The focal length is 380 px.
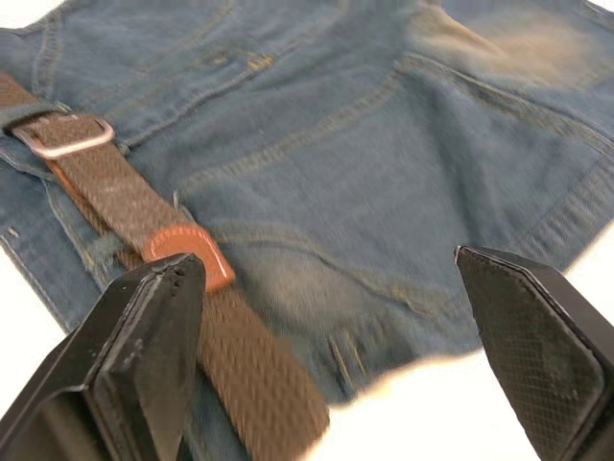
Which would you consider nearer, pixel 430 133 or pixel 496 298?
pixel 496 298

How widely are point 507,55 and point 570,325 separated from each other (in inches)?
10.55

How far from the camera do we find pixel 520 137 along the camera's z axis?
0.735 ft

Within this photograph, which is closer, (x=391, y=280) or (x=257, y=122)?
(x=391, y=280)

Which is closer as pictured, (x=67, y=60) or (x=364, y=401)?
(x=364, y=401)

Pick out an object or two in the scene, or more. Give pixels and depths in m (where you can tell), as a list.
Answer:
- denim shorts (365, 126): 0.245 m
- braided belt (126, 197)
- buckle (60, 134)

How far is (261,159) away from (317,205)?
4.6cm

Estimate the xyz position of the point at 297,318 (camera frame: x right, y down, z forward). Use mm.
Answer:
(-4, 36, 153)

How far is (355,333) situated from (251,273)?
5.0cm

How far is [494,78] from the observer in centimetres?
25.1

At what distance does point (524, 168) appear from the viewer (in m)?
0.21

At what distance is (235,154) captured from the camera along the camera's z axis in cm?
22.3

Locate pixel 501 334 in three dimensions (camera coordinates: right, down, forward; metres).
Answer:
(0.042, 0.023, 0.082)

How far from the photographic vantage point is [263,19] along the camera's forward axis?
31.7 cm

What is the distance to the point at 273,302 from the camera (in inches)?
6.13

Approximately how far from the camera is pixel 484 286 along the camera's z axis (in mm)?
88

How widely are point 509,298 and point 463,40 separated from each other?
26.4 cm

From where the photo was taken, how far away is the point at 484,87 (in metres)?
0.25
